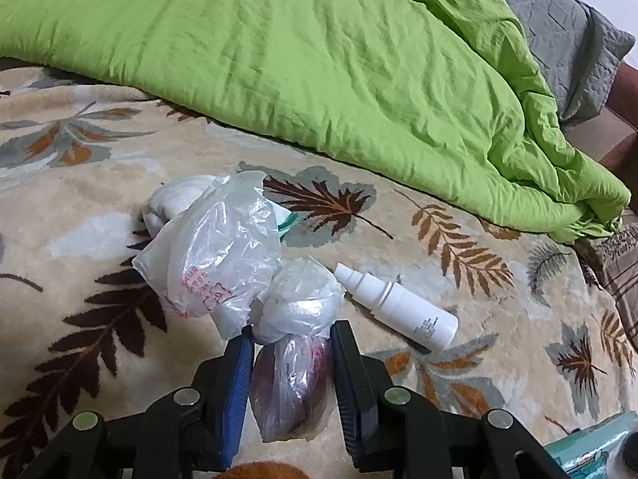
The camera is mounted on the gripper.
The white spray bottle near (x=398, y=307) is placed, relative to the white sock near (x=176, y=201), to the right in this shot.
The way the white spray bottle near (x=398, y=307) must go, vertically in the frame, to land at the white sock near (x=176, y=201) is up.
